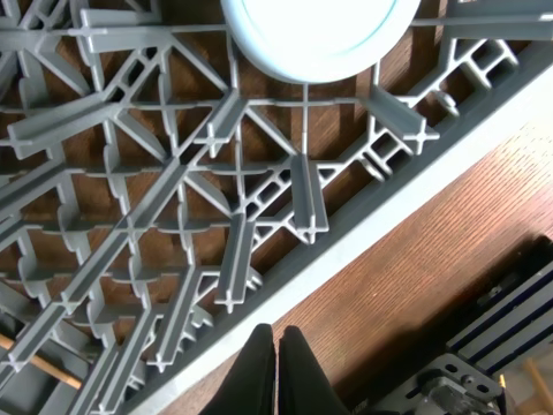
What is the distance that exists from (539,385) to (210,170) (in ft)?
5.361

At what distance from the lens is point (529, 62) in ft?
0.625

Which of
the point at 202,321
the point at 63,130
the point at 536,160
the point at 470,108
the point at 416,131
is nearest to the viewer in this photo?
the point at 416,131

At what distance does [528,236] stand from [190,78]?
0.804 feet

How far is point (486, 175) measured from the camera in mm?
238

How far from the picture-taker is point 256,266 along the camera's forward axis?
0.863 feet

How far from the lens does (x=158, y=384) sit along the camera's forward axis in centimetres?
28.7

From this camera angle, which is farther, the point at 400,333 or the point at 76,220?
the point at 400,333

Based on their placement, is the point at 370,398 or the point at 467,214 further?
the point at 370,398

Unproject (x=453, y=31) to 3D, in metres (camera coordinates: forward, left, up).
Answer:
(0.184, -0.087, 0.087)

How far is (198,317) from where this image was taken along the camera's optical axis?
268mm

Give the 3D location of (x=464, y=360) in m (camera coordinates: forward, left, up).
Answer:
(0.268, -0.135, -0.109)

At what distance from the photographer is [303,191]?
6.97 inches

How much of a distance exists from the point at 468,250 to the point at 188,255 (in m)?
0.193

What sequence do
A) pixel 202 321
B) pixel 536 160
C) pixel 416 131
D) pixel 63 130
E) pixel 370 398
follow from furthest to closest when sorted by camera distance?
pixel 370 398, pixel 202 321, pixel 536 160, pixel 63 130, pixel 416 131

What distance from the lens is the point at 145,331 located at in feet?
0.827

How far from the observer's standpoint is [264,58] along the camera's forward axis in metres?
0.109

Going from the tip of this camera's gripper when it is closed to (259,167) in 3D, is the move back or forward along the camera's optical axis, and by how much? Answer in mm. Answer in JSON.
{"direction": "forward", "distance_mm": 120}

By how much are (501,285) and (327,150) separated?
16.3 cm

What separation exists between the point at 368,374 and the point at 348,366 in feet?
0.065

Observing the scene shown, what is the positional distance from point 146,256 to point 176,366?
0.089 meters

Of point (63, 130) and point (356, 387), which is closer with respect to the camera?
point (63, 130)

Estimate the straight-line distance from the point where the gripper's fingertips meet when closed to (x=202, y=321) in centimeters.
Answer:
18.9

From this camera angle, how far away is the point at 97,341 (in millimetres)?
297

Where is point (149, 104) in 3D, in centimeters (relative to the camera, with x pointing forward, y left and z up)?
(19.8, 6.8, 5.5)

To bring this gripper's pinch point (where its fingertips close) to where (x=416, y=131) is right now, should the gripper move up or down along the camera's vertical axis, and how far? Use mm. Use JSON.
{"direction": "up", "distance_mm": 61}

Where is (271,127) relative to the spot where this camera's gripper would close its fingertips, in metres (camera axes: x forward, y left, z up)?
(0.114, 0.001, 0.079)
